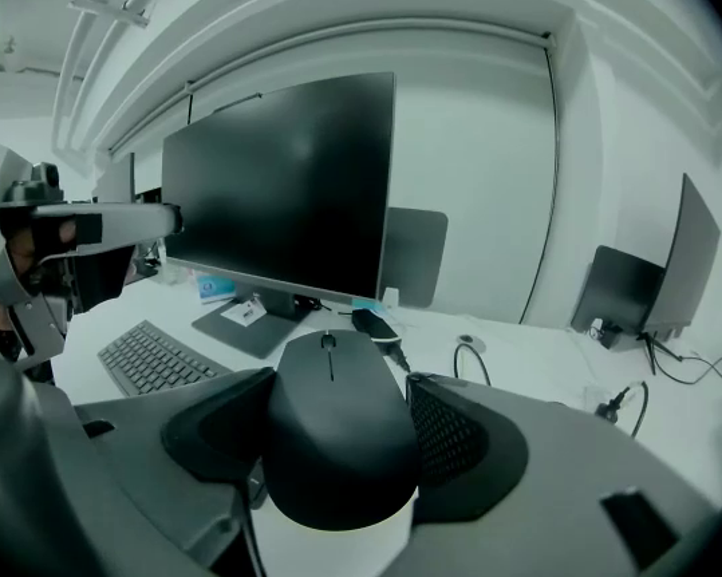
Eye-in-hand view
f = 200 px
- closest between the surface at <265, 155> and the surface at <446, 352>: The surface at <265, 155>.
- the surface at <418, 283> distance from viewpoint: 47.7 centimetres.
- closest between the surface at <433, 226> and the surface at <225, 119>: The surface at <225, 119>.
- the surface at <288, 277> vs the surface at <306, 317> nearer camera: The surface at <288, 277>.
